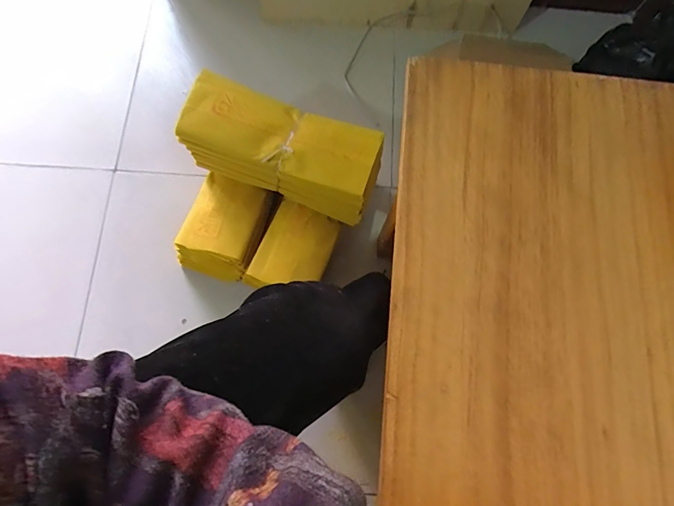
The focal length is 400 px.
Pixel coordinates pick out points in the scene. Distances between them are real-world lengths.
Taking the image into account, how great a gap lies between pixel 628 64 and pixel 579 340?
31.18 inches

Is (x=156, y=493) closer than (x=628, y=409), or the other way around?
(x=156, y=493)

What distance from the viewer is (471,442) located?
31.1 cm

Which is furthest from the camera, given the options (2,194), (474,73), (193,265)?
(2,194)

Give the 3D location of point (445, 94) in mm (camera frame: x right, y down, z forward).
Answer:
(107, -157, 394)

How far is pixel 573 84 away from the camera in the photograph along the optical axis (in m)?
0.39

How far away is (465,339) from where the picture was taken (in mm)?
331

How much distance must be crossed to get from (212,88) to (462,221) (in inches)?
18.63

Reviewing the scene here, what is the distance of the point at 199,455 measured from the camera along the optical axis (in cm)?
21.9

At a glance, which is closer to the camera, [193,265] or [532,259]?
[532,259]

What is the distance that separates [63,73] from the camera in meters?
0.58

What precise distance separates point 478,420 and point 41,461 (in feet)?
0.93

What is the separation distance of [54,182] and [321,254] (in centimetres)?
58.3

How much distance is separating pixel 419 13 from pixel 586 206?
2.714 ft

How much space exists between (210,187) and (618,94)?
24.32 inches

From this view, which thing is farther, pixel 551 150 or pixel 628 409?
pixel 551 150

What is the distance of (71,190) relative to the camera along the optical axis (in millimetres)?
853

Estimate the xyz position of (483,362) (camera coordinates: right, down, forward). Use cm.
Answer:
(12.0, 9.0, 32.7)

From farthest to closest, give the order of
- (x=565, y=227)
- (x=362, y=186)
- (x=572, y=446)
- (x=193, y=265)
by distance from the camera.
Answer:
1. (x=193, y=265)
2. (x=362, y=186)
3. (x=565, y=227)
4. (x=572, y=446)

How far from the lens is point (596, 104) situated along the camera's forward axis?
38.9 centimetres

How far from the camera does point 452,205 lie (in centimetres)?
36.1

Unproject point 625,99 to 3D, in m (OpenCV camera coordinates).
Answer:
(0.284, -0.151, 0.391)

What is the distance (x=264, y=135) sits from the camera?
2.067ft
